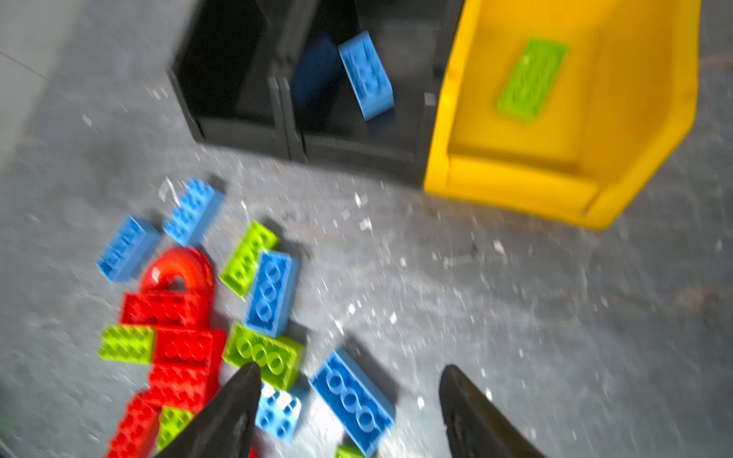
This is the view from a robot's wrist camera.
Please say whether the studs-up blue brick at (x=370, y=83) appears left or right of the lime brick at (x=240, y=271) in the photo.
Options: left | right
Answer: right
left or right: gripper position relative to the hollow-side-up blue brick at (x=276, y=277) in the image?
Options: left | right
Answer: right
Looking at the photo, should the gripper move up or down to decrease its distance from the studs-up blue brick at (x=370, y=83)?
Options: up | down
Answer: up
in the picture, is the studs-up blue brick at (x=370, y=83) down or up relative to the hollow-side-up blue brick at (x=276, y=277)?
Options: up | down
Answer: up
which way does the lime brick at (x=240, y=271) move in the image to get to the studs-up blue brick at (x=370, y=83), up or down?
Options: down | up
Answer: up
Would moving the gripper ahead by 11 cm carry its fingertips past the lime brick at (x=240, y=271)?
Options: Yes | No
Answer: No
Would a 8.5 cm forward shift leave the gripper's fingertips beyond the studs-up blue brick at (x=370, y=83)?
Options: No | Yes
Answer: No
